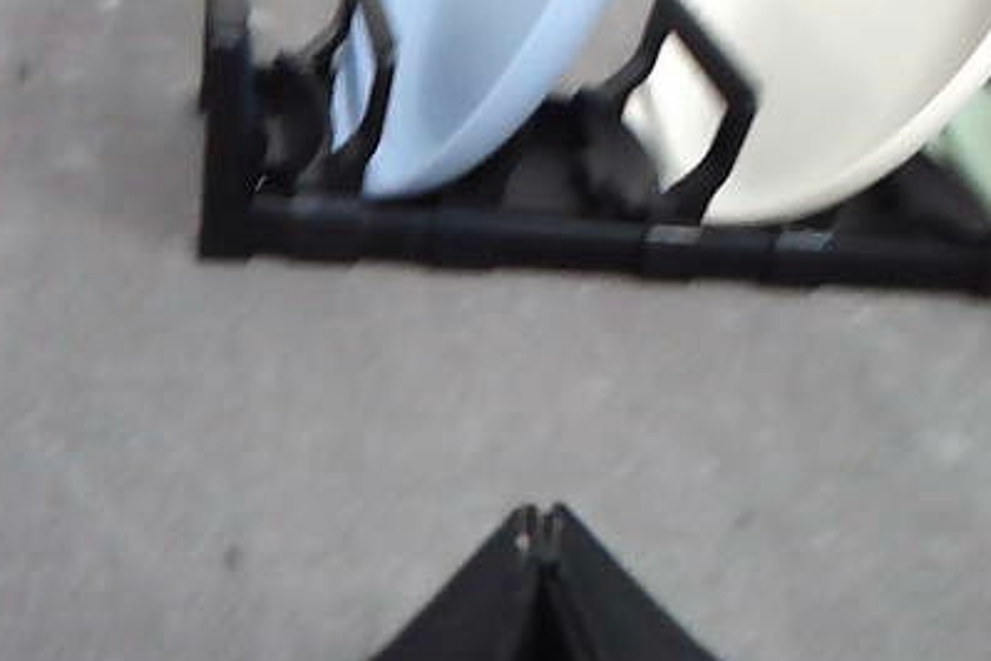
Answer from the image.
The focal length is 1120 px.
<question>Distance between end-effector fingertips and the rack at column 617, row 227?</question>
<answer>296 mm</answer>
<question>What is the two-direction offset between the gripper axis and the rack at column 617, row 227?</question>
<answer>29 mm right, 45 mm down</answer>
